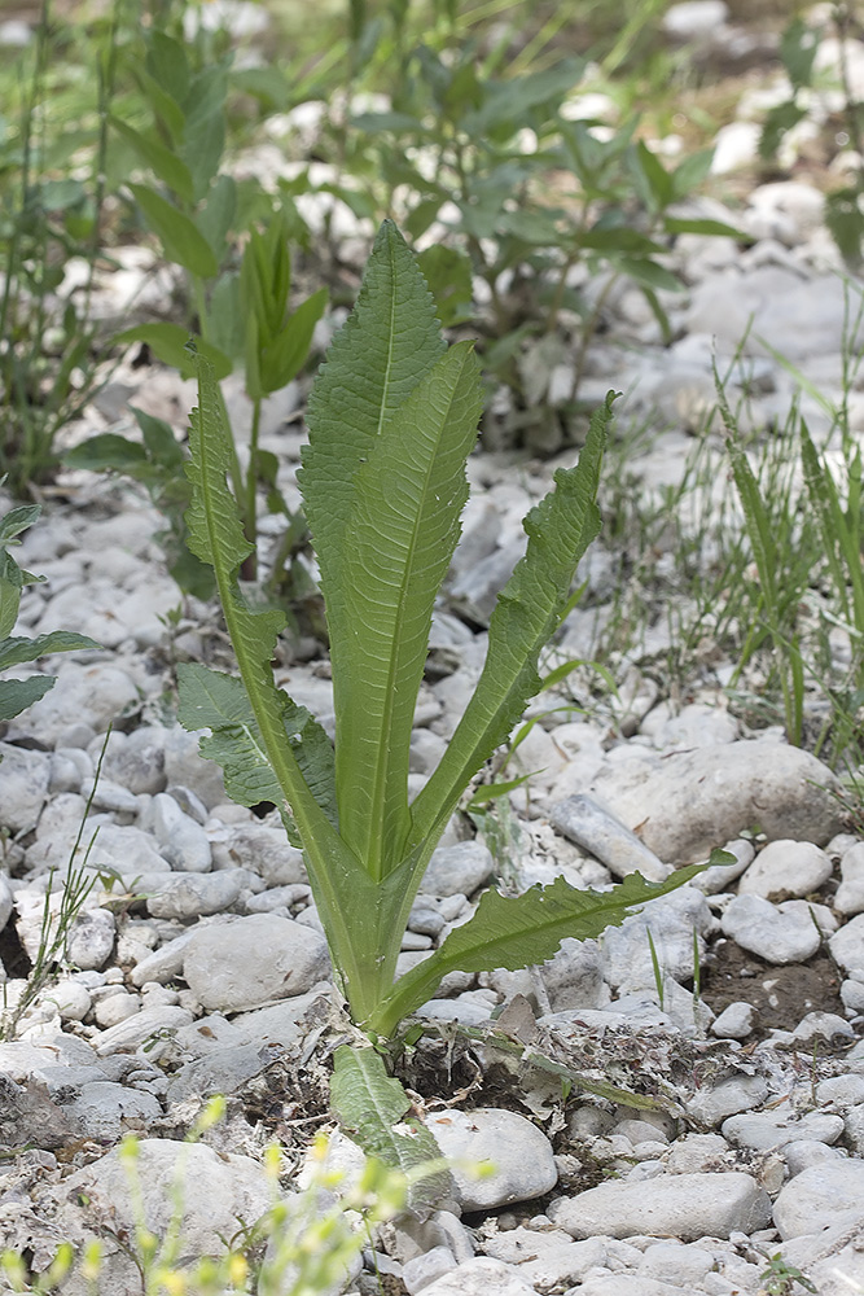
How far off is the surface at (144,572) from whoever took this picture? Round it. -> approximately 116cm
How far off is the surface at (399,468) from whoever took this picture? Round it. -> approximately 71cm
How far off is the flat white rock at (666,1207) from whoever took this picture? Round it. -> approximately 71cm
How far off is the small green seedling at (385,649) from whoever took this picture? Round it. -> approximately 74cm
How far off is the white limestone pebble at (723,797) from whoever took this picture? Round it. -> approximately 93cm
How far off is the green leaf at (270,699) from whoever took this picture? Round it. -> approximately 74cm
